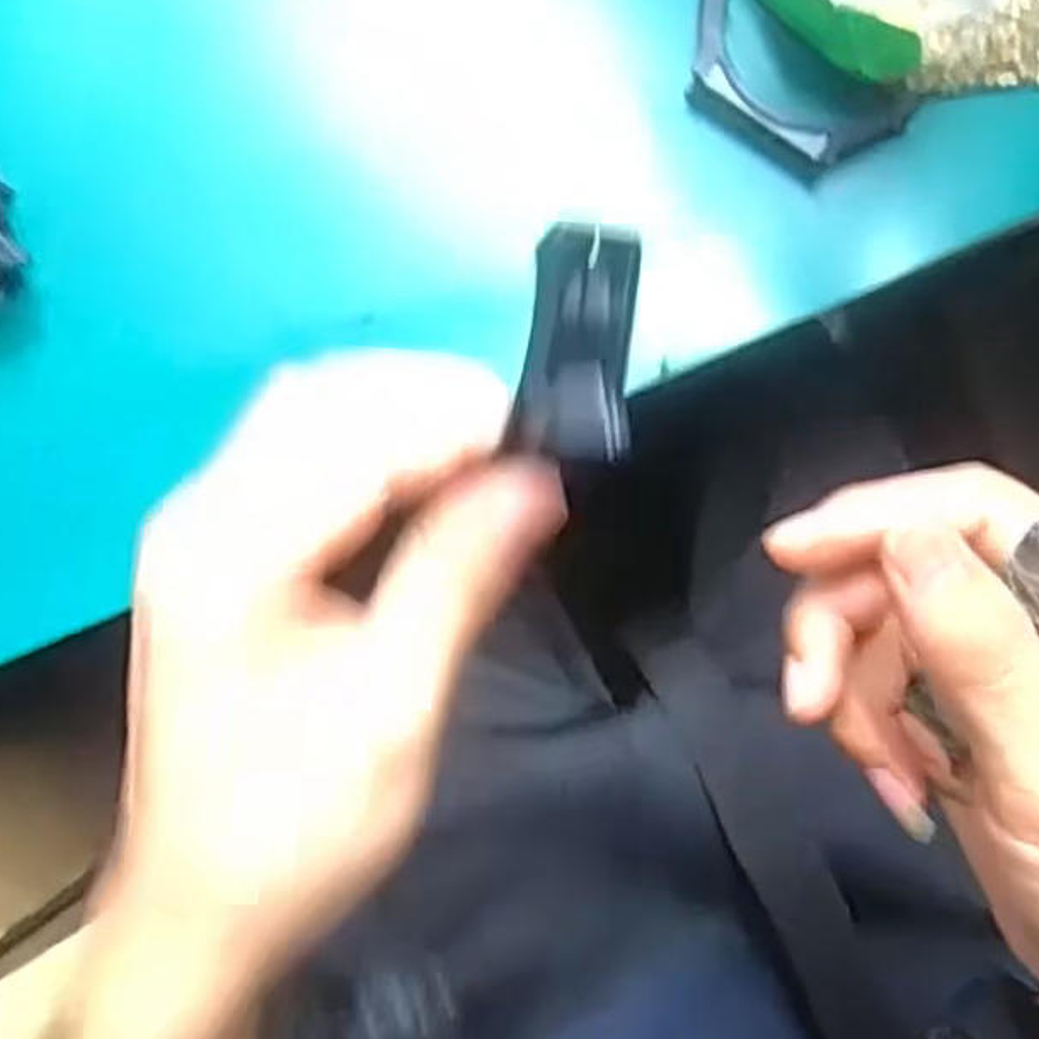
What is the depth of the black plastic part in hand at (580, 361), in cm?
22.7
